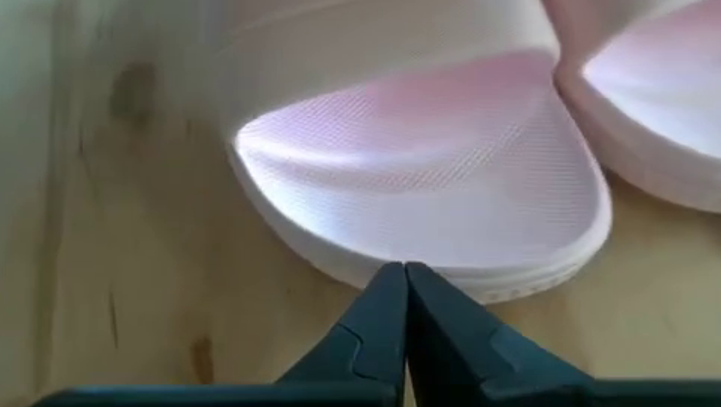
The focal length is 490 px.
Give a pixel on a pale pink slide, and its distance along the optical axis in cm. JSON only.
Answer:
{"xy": [422, 174], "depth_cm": 13.4}

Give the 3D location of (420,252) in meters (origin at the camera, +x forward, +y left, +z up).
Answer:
(0.122, -0.015, -0.012)

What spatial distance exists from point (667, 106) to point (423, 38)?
76 millimetres

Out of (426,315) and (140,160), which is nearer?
(426,315)

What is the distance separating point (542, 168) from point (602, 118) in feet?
0.082

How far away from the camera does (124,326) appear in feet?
0.450

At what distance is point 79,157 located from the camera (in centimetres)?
16.6

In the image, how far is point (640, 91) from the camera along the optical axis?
0.142 m

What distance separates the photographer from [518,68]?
0.444ft

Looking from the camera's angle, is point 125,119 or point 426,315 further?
point 125,119

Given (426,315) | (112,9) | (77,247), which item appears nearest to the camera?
(426,315)

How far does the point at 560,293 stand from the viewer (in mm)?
137

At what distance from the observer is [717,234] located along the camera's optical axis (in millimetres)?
144

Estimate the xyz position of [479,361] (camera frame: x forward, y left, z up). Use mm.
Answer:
(63, -15, -20)

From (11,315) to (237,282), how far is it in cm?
6.5

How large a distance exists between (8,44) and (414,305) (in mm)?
204

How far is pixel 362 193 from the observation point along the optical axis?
13.2 centimetres

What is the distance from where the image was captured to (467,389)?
0.063 meters
